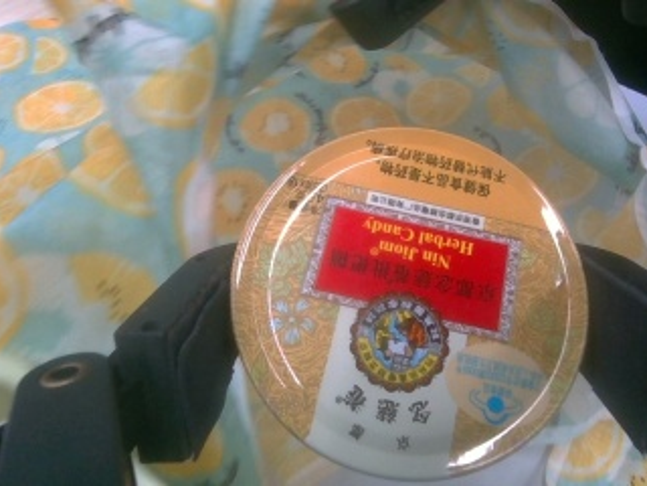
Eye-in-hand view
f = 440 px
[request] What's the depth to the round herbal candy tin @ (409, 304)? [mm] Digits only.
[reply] 71
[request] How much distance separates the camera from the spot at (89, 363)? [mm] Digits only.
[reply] 65
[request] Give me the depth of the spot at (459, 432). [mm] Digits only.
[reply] 69
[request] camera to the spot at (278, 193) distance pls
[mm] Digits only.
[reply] 77
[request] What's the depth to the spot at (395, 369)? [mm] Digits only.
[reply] 69
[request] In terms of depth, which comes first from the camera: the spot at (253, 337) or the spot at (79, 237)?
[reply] spot at (253, 337)
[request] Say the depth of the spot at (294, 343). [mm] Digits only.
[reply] 69
